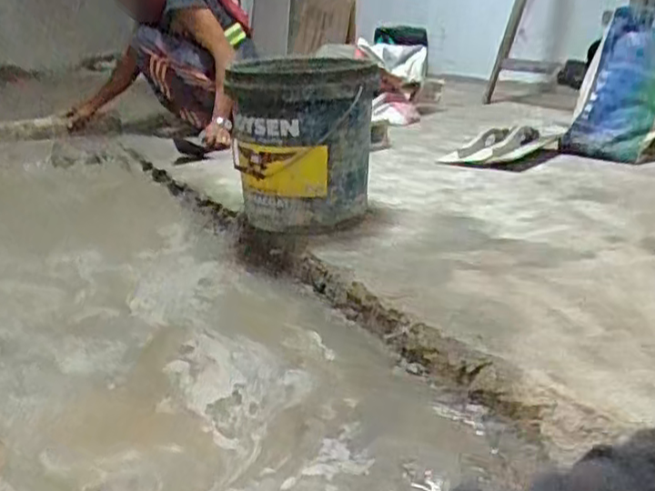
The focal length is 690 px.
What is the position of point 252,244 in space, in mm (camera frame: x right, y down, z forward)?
(-160, -3, 1454)

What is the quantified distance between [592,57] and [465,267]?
0.711 metres

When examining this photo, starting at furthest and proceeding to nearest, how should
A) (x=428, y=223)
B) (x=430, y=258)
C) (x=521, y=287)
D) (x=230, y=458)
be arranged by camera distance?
1. (x=428, y=223)
2. (x=430, y=258)
3. (x=521, y=287)
4. (x=230, y=458)

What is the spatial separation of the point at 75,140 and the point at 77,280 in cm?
113.7

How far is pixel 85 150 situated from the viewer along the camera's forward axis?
2.319 meters

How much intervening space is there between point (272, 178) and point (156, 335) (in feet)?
1.355

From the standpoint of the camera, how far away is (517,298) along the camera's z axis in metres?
1.049

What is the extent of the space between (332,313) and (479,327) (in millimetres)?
277

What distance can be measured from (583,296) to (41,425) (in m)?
0.795

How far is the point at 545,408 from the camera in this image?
32.37 inches

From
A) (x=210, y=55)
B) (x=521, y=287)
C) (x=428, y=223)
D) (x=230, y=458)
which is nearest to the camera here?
(x=230, y=458)

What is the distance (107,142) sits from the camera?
2314 mm

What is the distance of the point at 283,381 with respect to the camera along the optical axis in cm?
98.3

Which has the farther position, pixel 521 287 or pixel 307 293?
pixel 307 293

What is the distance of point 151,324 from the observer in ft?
3.748

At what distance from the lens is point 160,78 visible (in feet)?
8.053

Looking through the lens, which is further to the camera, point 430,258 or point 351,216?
point 351,216

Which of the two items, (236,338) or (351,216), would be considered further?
(351,216)

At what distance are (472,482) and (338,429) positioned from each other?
0.588ft

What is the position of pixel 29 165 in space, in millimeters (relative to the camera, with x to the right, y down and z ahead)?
(-943, -255, 2142)

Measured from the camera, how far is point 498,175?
1.642 meters

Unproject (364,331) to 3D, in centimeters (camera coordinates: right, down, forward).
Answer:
(5.8, 13.6, 108.7)

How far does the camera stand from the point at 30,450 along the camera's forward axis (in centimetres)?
83.5
